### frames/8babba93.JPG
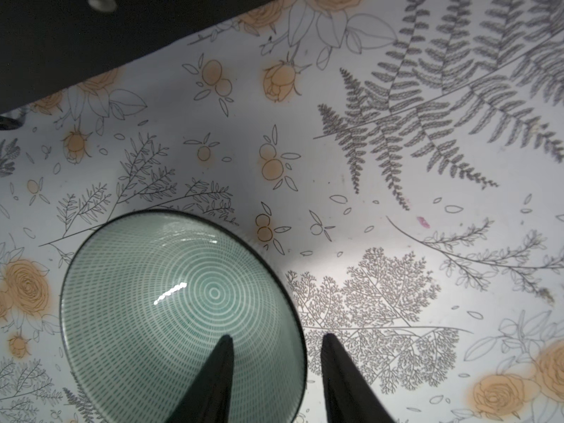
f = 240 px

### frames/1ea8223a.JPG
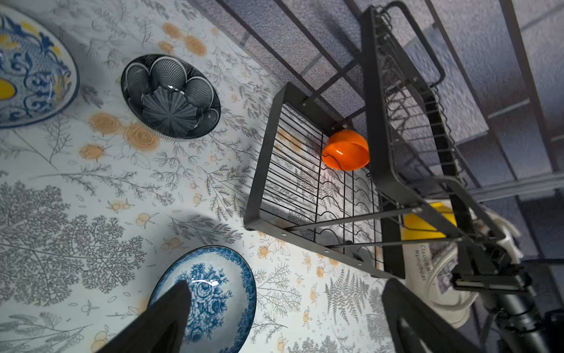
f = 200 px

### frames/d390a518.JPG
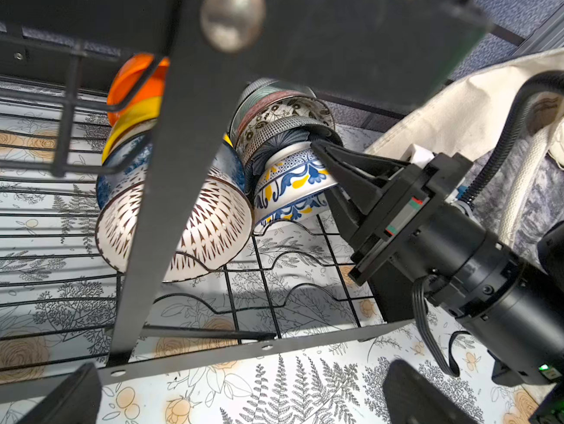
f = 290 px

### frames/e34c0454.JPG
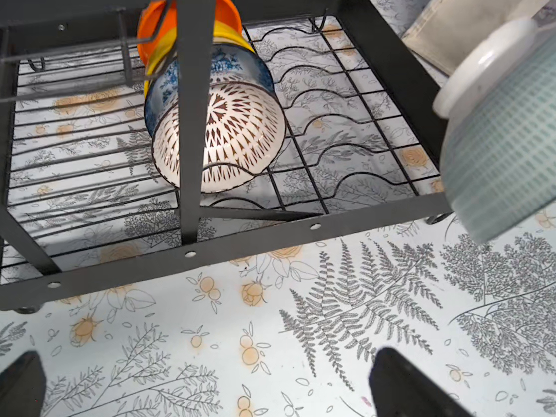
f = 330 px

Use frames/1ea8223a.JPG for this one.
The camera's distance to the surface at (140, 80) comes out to 25.2 centimeters.
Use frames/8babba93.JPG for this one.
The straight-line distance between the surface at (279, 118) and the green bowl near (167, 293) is 11.8 centimeters.
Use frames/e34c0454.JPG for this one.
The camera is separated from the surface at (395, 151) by 38.2 centimeters.
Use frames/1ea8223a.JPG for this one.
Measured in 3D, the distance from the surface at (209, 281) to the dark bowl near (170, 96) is 25.0 centimeters.
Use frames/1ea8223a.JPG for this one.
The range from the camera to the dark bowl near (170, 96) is 29.0 centimeters.
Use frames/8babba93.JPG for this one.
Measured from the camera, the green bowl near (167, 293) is 14.3 centimeters away.
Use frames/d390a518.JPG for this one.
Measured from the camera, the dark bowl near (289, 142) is 26.7 centimeters away.
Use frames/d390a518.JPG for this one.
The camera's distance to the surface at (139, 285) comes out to 8.7 centimeters.
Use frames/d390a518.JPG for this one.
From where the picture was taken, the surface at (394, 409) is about 9.3 centimeters away.
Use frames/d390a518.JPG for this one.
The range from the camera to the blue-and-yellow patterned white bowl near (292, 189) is 23.5 centimeters.
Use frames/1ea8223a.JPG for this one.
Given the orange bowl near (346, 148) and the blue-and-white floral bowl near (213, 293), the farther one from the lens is the orange bowl.
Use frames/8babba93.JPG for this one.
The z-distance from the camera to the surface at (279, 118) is 13.2 centimeters.
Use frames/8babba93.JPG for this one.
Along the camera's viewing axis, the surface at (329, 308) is 14.8 centimeters out.
